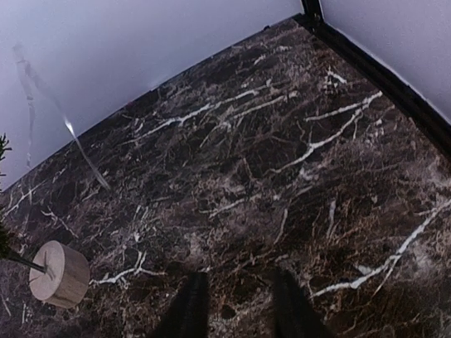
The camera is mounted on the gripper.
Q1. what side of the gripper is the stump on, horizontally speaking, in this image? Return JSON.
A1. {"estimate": "left"}

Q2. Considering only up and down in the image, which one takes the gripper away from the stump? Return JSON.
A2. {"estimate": "up"}

